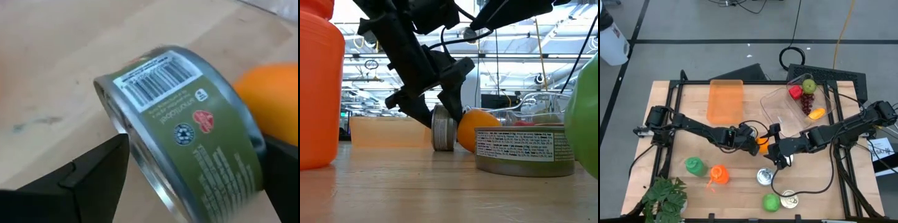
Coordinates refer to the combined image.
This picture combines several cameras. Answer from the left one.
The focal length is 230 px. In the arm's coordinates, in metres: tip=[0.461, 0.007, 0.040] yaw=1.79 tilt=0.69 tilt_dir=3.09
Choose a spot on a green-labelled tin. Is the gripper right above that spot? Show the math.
Green-labelled tin: pixel (179, 129)
Spot straight below the gripper: (188, 139)
Offset right in the image ≈ -0.014 m
Offset up in the image ≈ -0.001 m
Image right, in the arm's axes = (cos(yaw), sin(yaw)) = (cos(1.79), sin(1.79)) = (-0.217, 0.976)
Image up, in the arm's axes = (-sin(yaw), cos(yaw)) = (-0.976, -0.217)
Move = offset right × image right + offset up × image up = -0.014 × (-0.217, 0.976) + (-0.001) × (-0.976, -0.217) = (0.004, -0.013) m
New position = tip + move = (0.461, 0.007) + (0.004, -0.013) = (0.465, -0.006) m
Length of the move = √(0.004² + (-0.013)²) = 0.014 m
Lined up (within 0.02 m)? 0.014 < 0.02, so yes
